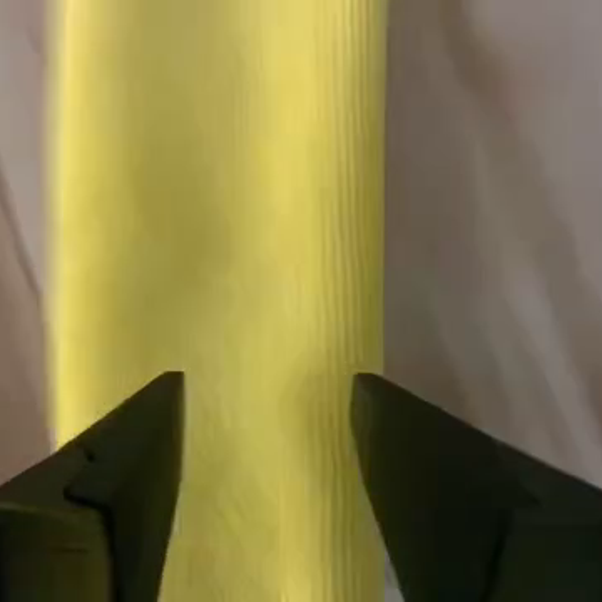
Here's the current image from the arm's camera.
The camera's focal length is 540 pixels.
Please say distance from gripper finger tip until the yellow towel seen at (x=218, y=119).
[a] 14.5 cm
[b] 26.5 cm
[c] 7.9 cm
[c]
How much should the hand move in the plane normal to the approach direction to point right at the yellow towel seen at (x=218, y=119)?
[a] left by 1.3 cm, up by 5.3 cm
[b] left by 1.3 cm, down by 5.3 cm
[a]
